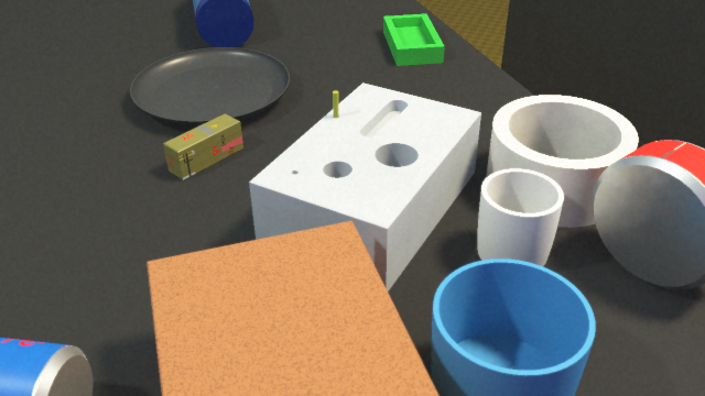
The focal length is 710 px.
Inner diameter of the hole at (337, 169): 0.7 inches
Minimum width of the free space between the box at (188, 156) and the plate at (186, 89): 0.3 inches
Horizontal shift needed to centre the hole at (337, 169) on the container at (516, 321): 6.1 inches
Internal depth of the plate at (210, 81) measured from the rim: 0.5 inches
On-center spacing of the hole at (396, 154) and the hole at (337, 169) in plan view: 1.6 inches
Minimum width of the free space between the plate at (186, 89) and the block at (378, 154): 3.2 inches
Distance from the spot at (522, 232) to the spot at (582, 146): 5.7 inches
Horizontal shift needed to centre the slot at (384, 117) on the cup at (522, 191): 4.6 inches
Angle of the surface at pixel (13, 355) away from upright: 82°
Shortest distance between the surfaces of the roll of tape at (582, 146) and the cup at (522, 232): 0.5 inches
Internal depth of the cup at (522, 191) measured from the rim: 1.8 inches
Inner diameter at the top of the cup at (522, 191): 1.7 inches
